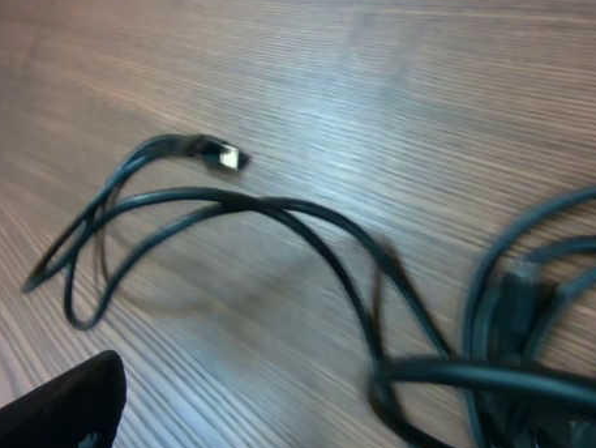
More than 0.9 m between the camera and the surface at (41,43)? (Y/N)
N.
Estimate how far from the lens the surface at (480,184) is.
About 18.4 cm.
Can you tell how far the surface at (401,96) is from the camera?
About 21.2 cm.
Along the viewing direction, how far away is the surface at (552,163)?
About 17.0 cm.
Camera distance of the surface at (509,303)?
About 16.5 cm.
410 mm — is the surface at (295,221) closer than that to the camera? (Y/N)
Y.
